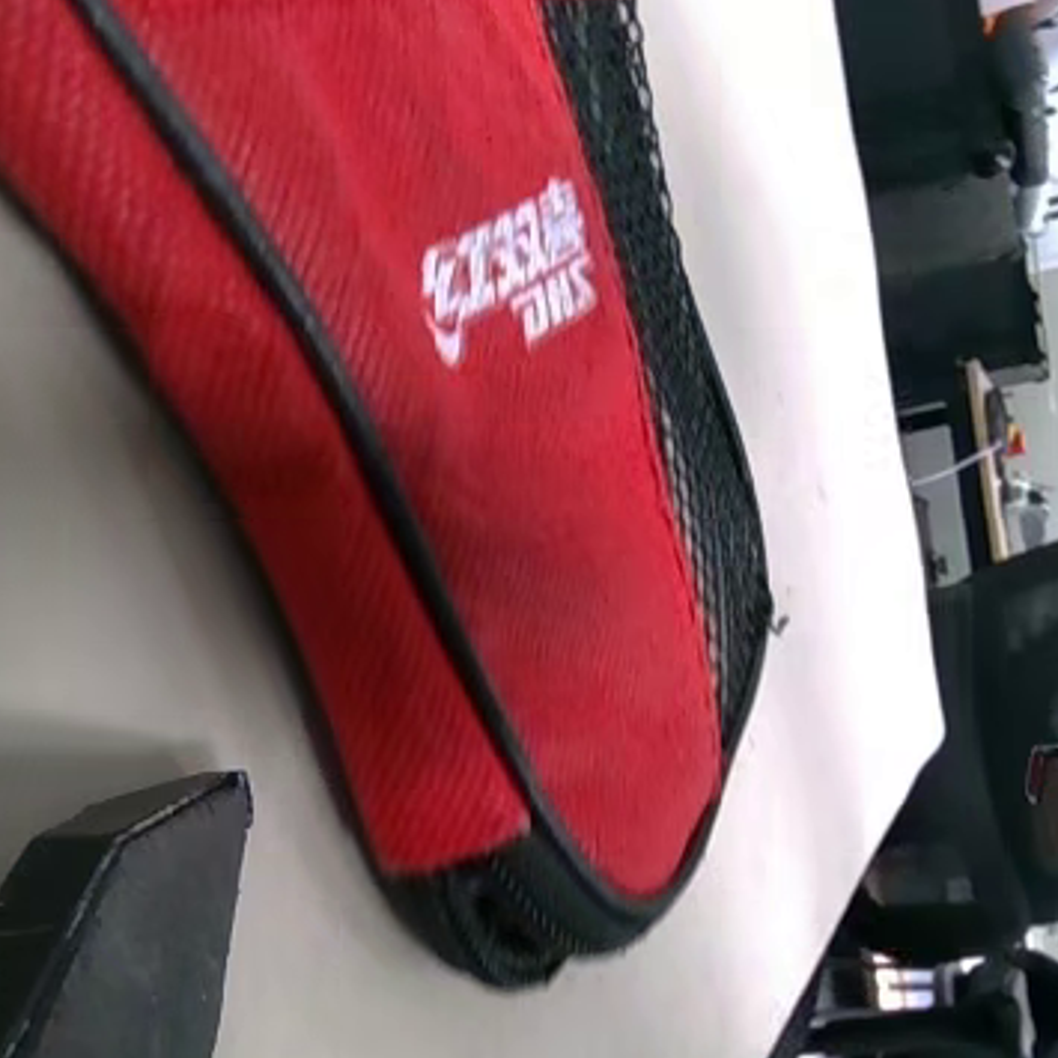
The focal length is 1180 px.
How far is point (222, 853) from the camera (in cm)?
9.7
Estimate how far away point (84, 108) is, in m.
0.084
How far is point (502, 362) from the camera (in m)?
0.125
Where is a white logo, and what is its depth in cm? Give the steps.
Position in the image: (526, 257)
Edge pixels: (480, 223), (543, 338)
Span in pixels = √((543 − 480)² + (338 − 223)²) = 131 px
True span ≈ 1.4 cm
Distance from the camera = focal length × true span ÷ span in pixels = 1180 × 1.4 ÷ 131 = 12.6 cm
